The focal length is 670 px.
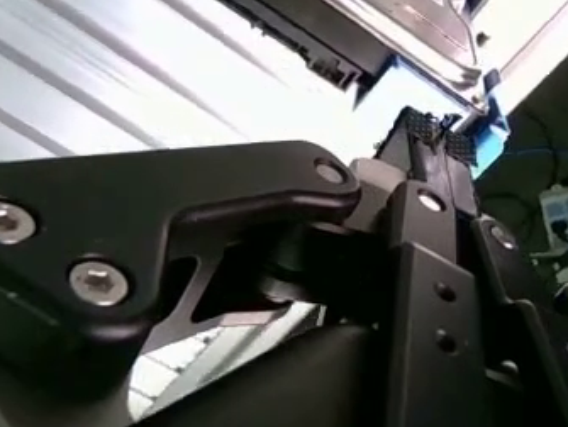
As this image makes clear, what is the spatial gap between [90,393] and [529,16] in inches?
11.78

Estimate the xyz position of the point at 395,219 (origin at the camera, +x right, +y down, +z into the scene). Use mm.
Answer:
(19, 1, 111)

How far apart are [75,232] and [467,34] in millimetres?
168

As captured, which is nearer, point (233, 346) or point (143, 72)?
point (143, 72)

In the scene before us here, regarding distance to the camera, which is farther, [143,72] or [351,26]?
[143,72]

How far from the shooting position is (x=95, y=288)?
0.074 metres

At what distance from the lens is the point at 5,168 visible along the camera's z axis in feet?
0.277

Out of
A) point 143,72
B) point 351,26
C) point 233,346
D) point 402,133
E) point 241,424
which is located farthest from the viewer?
point 233,346

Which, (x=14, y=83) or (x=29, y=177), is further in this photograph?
(x=14, y=83)

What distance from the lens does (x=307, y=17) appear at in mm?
177

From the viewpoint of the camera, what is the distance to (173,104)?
37.5 centimetres

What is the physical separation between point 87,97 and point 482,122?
258 millimetres

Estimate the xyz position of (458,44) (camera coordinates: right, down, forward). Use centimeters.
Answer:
(5.3, -5.1, 19.8)

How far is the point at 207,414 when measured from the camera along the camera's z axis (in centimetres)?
7.0

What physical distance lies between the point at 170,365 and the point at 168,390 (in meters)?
0.027

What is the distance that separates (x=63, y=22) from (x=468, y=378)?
1.087ft

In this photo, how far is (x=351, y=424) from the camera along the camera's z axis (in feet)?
0.247

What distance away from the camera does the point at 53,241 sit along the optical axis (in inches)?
3.05

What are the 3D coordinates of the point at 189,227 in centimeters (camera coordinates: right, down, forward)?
(-1.2, 0.2, 9.1)

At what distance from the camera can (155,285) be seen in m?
0.078

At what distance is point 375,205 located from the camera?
0.398 feet

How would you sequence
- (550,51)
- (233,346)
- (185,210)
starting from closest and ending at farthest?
(185,210) < (550,51) < (233,346)
